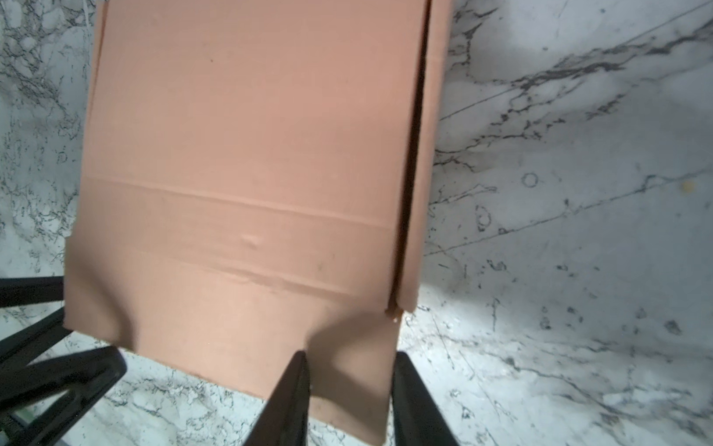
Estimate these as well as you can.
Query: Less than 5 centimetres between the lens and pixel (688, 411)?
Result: No.
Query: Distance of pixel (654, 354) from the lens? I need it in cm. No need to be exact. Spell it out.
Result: Eleven centimetres.
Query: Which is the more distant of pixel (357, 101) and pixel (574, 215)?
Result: Pixel (574, 215).
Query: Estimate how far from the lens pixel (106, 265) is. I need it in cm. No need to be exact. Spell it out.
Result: Twelve centimetres.
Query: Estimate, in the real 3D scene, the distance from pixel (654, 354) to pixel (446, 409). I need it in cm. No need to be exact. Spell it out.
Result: Eight centimetres.
